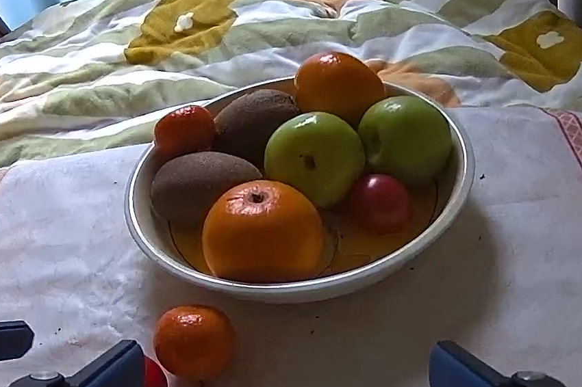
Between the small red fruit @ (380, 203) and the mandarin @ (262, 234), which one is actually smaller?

the small red fruit

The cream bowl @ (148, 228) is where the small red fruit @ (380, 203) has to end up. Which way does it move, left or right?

left

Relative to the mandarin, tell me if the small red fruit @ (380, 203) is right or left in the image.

right

